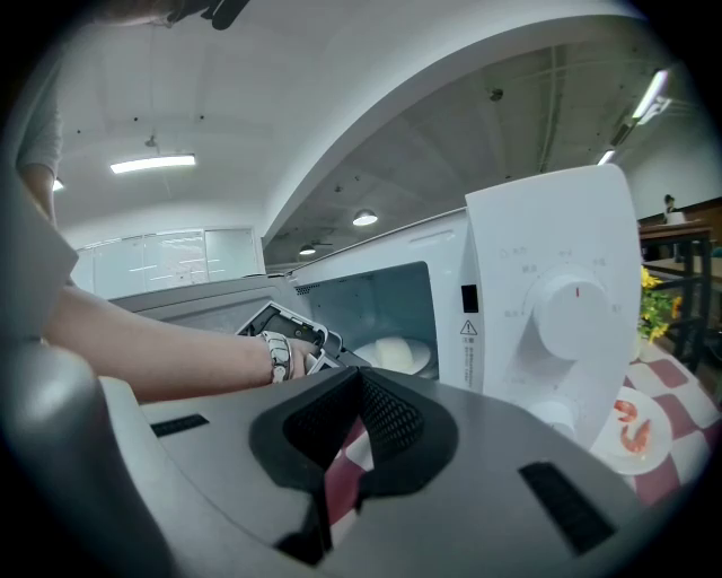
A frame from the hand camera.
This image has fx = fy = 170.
<question>Which is closer to where the photo was taken from, pixel 280,325 or pixel 336,183?</question>
<answer>pixel 280,325</answer>
<question>Which is closer to where the photo was taken from, pixel 380,178 or pixel 386,332?</question>
<answer>pixel 386,332</answer>
<question>Which is closer to where the photo was taken from, pixel 236,298 or pixel 357,159?</question>
<answer>pixel 236,298</answer>
<question>Give me the depth of pixel 496,163. [feet] Digits only.</question>
<answer>10.3</answer>
